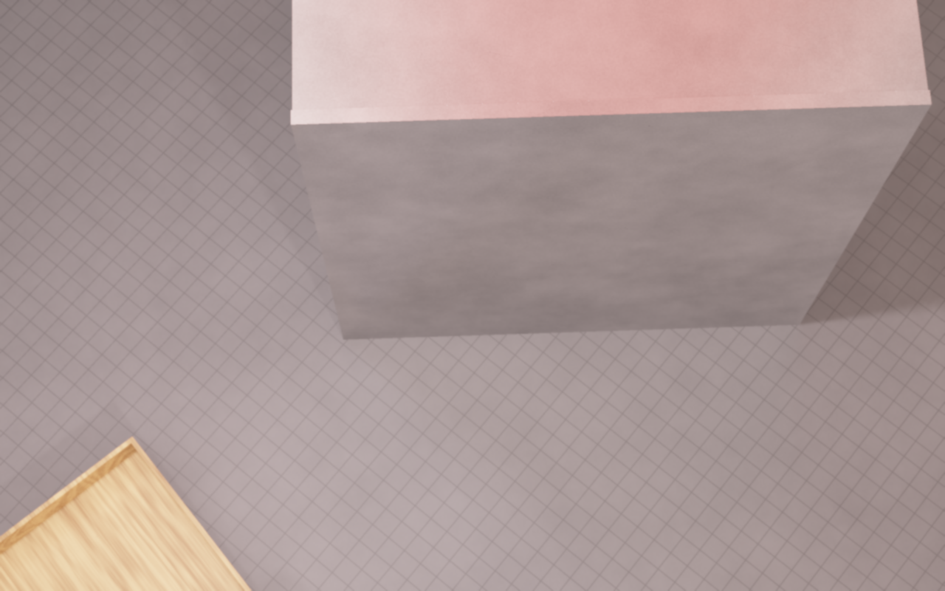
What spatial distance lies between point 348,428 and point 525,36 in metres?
0.315

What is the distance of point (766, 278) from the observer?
87.7 cm

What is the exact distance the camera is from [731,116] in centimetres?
68.4

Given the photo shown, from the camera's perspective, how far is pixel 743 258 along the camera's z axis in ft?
2.773

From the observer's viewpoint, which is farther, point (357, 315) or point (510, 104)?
point (357, 315)

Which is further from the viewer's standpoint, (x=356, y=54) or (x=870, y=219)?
(x=870, y=219)

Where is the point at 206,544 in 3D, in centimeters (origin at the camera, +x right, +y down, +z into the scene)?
(-14.1, 13.2, 91.2)

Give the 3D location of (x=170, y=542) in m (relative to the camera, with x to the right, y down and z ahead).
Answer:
(-0.161, 0.131, 0.912)

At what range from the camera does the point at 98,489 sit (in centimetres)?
92.1

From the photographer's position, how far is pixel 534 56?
0.687 m

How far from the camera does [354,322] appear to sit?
922 mm

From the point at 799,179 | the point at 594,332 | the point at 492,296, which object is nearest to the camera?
the point at 799,179

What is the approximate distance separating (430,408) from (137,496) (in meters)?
0.164

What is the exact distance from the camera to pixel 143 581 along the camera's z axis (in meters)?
0.906

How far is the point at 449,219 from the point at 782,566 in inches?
11.08

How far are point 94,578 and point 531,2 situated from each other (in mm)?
408

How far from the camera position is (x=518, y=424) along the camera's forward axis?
936mm

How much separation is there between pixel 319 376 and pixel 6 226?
0.657 feet

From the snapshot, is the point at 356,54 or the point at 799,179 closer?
the point at 356,54

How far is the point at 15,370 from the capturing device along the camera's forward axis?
37.23 inches

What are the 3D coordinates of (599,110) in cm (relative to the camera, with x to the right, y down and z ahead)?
(5.0, -7.3, 67.9)

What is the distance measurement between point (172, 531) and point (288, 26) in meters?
0.305

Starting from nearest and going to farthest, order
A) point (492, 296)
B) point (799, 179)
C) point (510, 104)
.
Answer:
point (510, 104)
point (799, 179)
point (492, 296)
